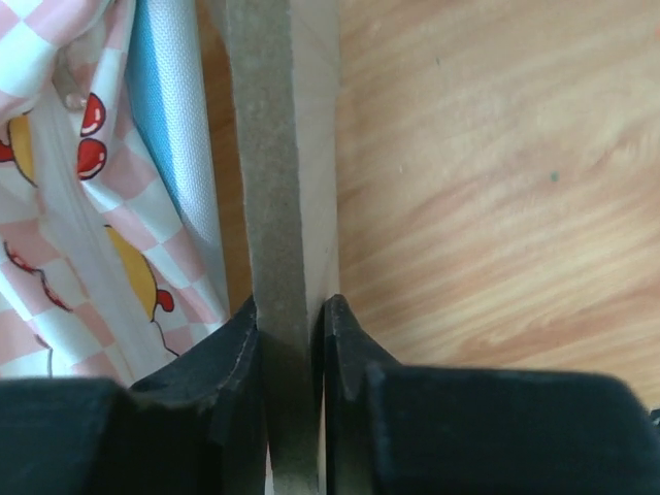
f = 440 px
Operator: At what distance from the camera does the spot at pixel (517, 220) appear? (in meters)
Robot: The depth is 0.234m.
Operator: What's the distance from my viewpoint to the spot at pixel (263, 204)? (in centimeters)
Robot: I'd estimate 9.7cm.
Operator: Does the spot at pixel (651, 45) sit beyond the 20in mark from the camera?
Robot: no
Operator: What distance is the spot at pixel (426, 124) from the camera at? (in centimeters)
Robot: Estimated at 22.5cm.
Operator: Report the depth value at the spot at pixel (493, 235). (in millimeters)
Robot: That's 238mm.
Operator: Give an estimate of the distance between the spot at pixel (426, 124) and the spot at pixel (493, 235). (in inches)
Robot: About 2.7in.
